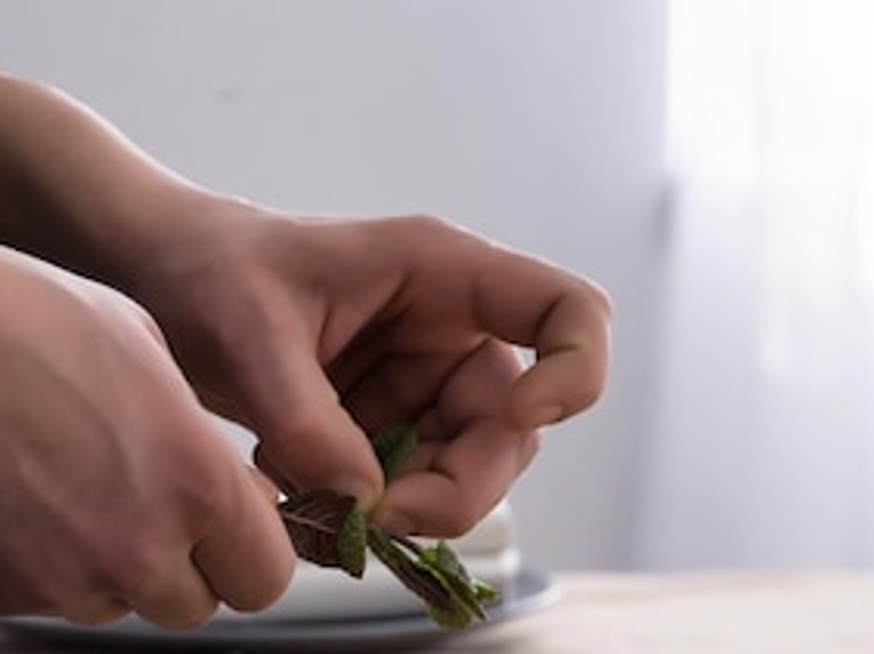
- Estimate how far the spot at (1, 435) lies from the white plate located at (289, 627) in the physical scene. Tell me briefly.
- I get 78 cm.
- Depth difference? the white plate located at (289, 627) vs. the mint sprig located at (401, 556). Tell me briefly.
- 60 cm.
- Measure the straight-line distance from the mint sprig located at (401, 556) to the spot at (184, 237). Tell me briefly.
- About 17 cm, straight-line.
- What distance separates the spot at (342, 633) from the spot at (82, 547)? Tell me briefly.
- Best guess: 73 cm.
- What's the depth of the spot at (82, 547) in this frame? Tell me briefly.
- Roughly 108 cm.
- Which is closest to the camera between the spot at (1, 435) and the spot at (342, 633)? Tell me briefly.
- the spot at (1, 435)
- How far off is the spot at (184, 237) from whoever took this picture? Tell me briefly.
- The spot at (184, 237) sits about 134 cm away.
